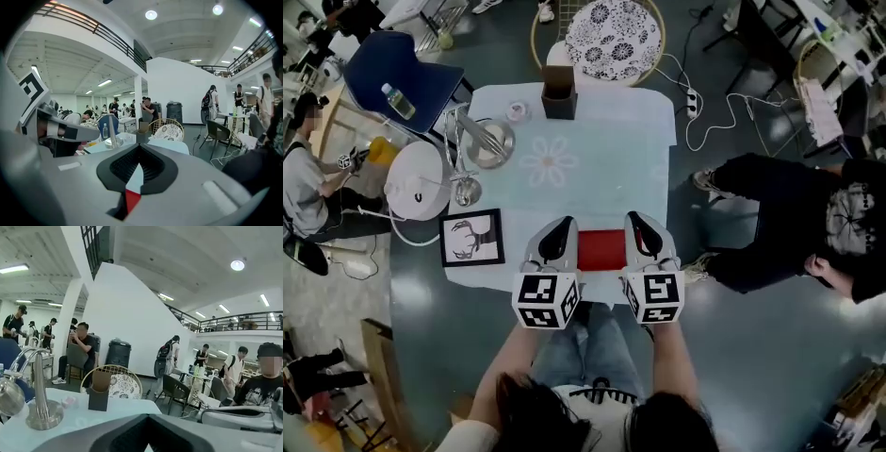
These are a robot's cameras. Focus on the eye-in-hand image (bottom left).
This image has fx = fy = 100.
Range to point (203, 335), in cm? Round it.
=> Roughly 464 cm from the viewpoint.
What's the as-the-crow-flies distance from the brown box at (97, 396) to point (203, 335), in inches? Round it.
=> About 212 in, straight-line.
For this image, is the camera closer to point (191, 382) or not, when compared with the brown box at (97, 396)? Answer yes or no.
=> No
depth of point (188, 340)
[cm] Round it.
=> Somewhere near 375 cm.
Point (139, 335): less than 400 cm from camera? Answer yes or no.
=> Yes
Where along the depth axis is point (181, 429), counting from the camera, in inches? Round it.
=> The depth is 2 in.
